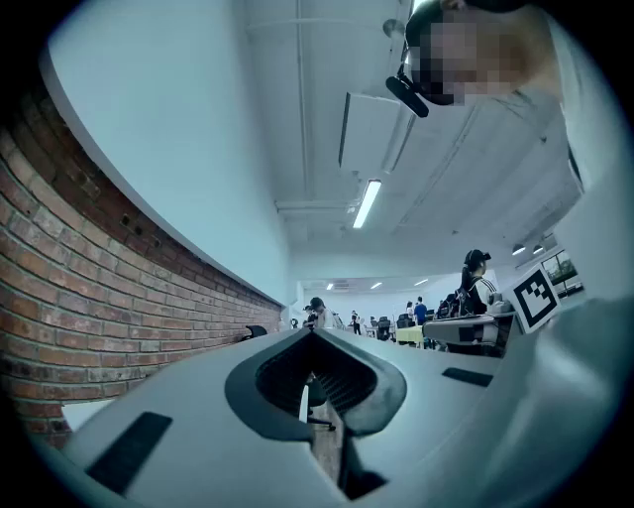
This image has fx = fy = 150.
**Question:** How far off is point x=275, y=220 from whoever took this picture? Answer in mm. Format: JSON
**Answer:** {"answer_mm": 2339}

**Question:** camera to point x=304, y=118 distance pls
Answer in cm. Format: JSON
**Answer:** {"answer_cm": 140}

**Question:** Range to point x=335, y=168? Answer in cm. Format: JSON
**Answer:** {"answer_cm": 227}

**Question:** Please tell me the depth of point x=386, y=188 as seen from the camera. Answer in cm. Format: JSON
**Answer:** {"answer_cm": 271}

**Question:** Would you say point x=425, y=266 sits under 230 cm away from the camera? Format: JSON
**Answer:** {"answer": false}

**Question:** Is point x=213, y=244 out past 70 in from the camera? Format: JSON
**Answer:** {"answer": false}

